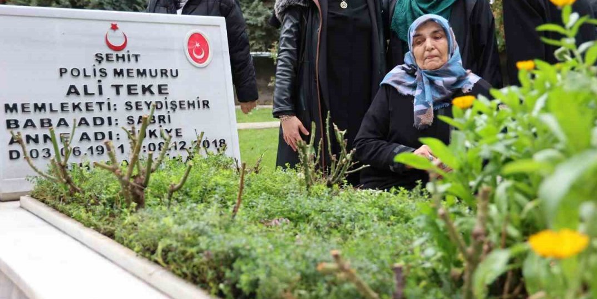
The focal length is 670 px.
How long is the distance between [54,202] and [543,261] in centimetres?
241

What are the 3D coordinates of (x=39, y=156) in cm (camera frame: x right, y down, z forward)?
(-142, 4, 366)

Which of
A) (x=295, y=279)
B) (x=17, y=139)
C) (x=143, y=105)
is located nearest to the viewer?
(x=295, y=279)

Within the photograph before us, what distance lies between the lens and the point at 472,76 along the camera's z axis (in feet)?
10.3

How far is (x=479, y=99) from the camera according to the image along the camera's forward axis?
5.12 ft

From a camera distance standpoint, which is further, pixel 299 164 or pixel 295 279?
pixel 299 164

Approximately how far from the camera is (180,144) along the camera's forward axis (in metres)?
4.17

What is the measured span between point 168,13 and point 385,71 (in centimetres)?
167

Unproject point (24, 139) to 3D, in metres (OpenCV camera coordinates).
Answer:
(-1.49, -0.06, 3.62)

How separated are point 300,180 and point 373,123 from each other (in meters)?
0.52

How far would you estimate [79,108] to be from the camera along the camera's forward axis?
382 cm

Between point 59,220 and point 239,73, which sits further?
point 239,73

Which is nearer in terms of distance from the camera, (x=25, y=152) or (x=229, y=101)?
(x=25, y=152)

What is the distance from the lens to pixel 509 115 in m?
1.48

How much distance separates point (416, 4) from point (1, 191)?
7.99ft

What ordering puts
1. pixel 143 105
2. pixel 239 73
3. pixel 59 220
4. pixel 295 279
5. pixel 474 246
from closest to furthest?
pixel 474 246 → pixel 295 279 → pixel 59 220 → pixel 143 105 → pixel 239 73

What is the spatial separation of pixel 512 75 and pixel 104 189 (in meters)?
2.01

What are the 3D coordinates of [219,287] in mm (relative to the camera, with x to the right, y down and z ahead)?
(-203, 354, 1717)

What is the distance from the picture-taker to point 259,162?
11.3 feet

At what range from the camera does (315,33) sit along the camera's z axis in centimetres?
375

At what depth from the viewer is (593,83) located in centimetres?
113

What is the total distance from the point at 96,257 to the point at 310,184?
0.99 meters

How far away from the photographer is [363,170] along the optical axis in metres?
3.46
